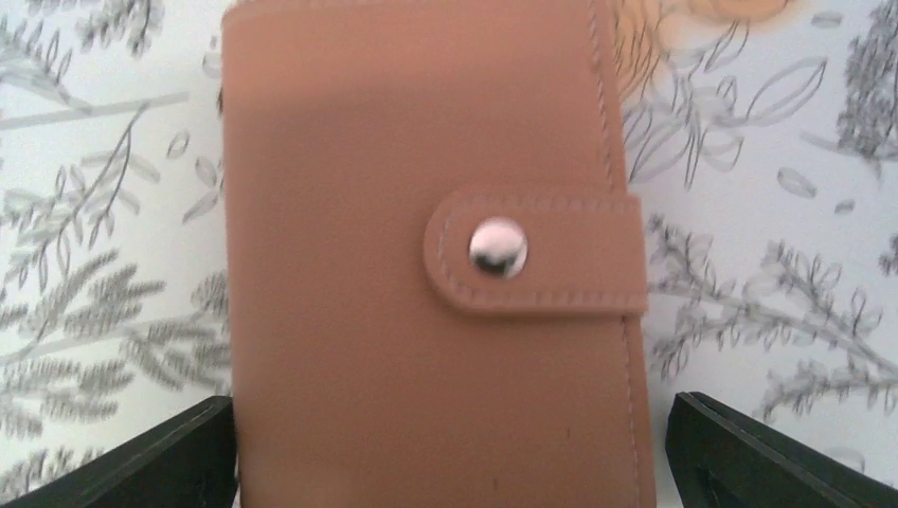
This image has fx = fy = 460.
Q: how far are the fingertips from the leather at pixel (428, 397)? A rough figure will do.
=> 0.02 metres
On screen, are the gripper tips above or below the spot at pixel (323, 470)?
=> above
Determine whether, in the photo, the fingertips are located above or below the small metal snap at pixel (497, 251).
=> below
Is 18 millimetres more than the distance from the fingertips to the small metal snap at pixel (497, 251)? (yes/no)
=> no
